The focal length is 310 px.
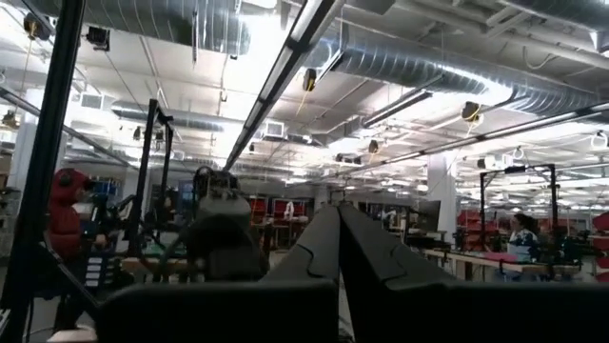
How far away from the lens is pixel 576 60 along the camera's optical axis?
8.960 feet

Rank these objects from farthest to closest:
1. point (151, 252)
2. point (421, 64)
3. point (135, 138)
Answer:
1. point (135, 138)
2. point (421, 64)
3. point (151, 252)

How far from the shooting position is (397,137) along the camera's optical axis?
503.1 centimetres

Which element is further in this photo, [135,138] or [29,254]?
[135,138]

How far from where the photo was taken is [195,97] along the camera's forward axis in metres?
4.412

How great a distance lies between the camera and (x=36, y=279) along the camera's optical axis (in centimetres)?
62.0

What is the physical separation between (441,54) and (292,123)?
2770 mm

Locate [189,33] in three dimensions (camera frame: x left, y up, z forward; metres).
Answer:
(0.922, 1.101, 2.487)

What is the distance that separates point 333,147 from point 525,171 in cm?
280.1

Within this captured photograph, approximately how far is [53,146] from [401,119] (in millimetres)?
4454

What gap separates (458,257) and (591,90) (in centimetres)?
231.2

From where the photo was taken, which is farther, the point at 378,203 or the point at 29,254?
the point at 378,203

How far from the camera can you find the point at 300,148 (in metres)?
5.457

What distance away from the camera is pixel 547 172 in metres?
3.387

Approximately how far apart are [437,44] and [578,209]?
401.2cm

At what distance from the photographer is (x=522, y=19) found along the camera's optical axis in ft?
7.866

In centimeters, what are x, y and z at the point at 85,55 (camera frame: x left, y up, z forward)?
(256.3, 133.7, 358.7)

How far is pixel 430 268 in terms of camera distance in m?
0.063

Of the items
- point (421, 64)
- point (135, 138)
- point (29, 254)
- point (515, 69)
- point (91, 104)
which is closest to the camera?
point (29, 254)

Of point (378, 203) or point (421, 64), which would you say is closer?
point (421, 64)

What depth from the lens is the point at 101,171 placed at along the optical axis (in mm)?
5071

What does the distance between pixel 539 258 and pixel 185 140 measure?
4.932m

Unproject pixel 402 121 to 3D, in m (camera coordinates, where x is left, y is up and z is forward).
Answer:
(-1.484, 0.725, 4.617)
